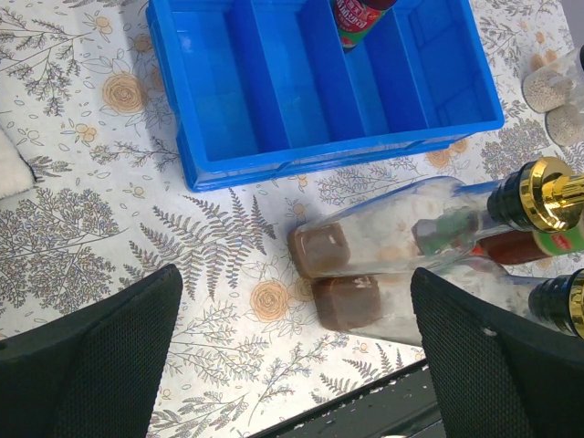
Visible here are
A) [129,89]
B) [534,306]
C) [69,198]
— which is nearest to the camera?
[534,306]

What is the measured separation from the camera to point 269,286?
0.39 metres

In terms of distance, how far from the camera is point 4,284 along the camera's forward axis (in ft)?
1.01

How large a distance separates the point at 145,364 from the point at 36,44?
1.161 feet

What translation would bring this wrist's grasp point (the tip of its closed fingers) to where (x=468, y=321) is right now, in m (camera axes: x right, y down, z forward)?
(0.043, 0.006, -0.051)

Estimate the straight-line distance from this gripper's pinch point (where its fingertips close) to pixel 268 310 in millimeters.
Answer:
245

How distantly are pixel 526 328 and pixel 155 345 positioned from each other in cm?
10.2

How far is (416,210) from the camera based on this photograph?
0.766 ft

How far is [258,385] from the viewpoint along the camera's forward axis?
0.37 meters

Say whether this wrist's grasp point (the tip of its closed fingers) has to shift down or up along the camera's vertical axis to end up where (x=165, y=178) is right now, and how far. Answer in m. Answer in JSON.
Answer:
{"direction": "up", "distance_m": 0.058}

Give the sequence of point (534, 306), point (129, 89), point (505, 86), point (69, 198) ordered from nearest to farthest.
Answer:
1. point (534, 306)
2. point (69, 198)
3. point (129, 89)
4. point (505, 86)

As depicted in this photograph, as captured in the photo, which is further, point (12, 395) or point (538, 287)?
point (538, 287)

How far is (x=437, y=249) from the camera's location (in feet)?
0.74

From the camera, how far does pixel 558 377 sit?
2.51 inches

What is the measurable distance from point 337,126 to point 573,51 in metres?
0.37

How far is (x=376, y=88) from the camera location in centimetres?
47.3

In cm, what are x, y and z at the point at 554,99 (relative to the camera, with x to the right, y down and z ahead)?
(38.7, -17.7, 56.4)

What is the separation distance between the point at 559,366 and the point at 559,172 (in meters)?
0.14

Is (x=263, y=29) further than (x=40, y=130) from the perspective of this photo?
Yes

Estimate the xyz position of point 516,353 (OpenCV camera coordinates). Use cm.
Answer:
(4.5, 2.7, 7.7)

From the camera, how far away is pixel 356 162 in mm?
438

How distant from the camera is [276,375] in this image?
375 millimetres

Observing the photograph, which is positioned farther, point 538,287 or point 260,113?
point 260,113

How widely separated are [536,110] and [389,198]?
48.6cm

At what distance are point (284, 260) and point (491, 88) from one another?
300 millimetres

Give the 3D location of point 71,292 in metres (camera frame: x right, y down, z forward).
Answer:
(-0.181, 0.061, 0.325)

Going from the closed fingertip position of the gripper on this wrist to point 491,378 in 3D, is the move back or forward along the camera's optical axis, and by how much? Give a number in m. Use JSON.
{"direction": "back", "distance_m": 0.063}
